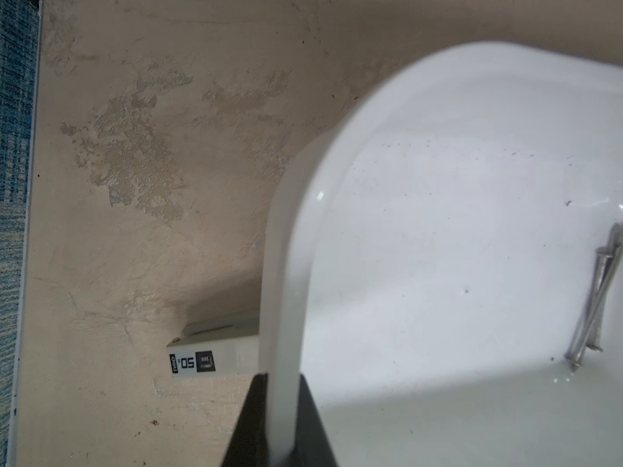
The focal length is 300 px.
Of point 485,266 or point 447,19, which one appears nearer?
point 485,266

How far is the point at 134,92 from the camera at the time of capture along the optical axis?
24.4 centimetres

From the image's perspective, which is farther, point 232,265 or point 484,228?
point 232,265

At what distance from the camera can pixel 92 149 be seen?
0.250m

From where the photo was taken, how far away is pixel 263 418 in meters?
0.071

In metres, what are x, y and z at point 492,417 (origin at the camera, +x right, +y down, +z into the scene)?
(0.094, 0.090, 0.170)

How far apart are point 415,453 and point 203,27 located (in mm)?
306

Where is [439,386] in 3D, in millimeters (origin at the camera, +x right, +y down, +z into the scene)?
(68, 77, 170)

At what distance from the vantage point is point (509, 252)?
169mm

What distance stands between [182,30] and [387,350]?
0.902 ft

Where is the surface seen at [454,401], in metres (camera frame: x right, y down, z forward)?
(0.075, 0.083, 0.170)

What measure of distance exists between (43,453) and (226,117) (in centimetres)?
34.1

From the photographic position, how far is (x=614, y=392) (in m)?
0.196

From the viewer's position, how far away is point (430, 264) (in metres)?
0.152

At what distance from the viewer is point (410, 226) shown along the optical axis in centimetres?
14.4

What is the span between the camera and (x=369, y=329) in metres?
0.147

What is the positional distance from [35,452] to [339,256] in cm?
35.9

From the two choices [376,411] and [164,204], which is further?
[164,204]

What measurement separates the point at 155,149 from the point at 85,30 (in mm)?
130

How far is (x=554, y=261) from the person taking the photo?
0.599 ft

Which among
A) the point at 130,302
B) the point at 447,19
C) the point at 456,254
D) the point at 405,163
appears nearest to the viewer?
the point at 405,163

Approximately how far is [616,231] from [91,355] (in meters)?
0.398

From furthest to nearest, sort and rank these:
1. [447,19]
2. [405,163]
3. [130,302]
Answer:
1. [130,302]
2. [447,19]
3. [405,163]
